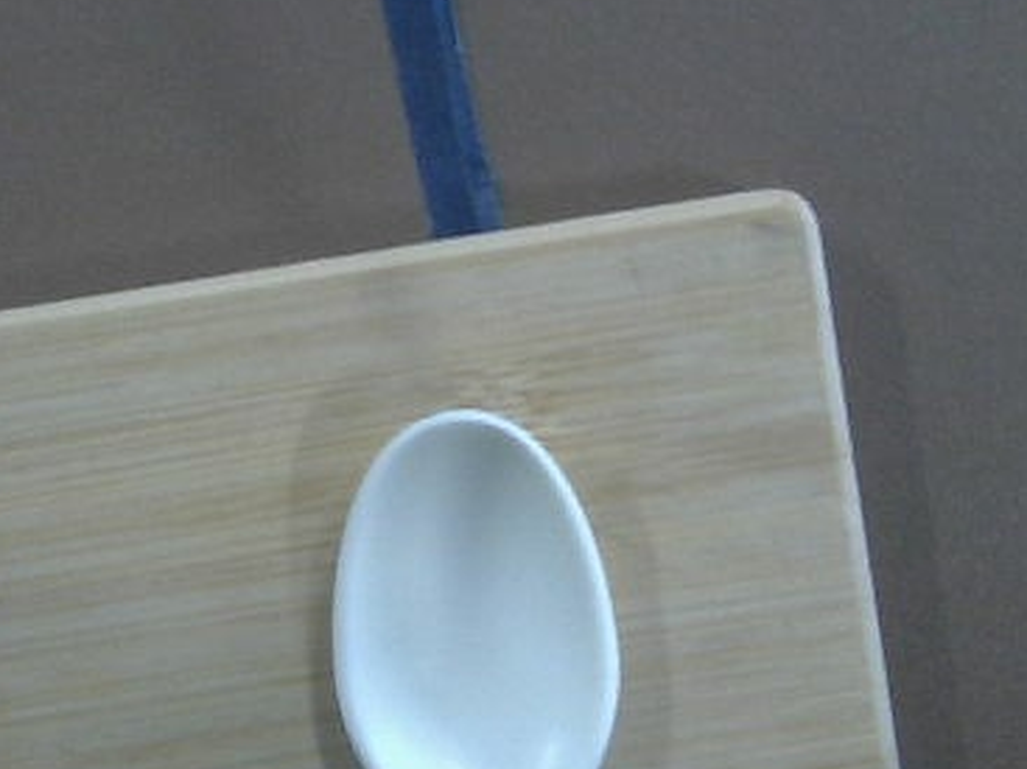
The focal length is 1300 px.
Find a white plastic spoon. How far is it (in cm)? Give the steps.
Pixel: (477, 633)
Opposite edges: (337, 696), (619, 696)
Span in pixels = 619 − 337 = 282 px
Actual span ≈ 3.3 cm
Depth = focal length × actual span / span in pixels = 1300 × 3.3 / 282 = 15.2 cm
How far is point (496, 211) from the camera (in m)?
0.176
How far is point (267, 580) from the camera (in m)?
0.161
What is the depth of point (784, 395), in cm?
16.1
